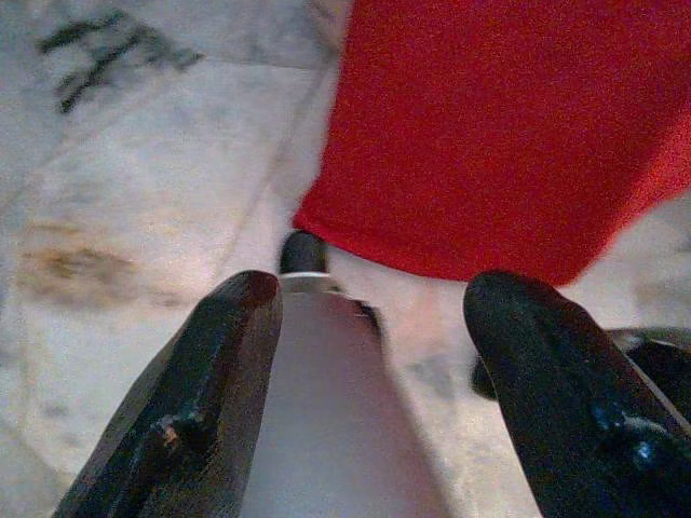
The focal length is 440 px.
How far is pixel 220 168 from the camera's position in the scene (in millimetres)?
600

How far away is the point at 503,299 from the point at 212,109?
589mm

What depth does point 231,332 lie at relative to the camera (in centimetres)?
7.0

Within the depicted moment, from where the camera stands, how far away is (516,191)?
415 mm

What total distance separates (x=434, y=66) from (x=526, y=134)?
0.309ft

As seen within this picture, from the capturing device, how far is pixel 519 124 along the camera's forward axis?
1.161 feet

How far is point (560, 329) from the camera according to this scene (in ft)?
0.233

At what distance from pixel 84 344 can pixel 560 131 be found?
2.123 feet

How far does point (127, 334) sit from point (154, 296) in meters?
0.068

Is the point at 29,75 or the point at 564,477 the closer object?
the point at 564,477

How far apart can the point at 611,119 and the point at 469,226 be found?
0.183 m

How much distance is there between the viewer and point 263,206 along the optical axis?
607mm

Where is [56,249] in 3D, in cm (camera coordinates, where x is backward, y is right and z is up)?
(-60.2, -40.6, 1.3)

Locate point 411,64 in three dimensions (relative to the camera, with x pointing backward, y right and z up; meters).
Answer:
(-0.351, 0.050, 0.158)

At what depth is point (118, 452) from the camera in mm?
56

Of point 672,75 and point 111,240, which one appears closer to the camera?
point 672,75

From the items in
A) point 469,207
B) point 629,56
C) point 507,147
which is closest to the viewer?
point 629,56

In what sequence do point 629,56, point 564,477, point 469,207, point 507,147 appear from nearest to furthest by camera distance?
point 564,477 → point 629,56 → point 507,147 → point 469,207

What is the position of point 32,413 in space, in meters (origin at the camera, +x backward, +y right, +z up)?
(-0.623, -0.454, -0.222)

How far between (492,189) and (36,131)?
0.596m

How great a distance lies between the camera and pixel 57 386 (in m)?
0.621

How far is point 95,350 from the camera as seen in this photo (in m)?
0.618

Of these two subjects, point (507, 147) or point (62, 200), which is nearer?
point (507, 147)
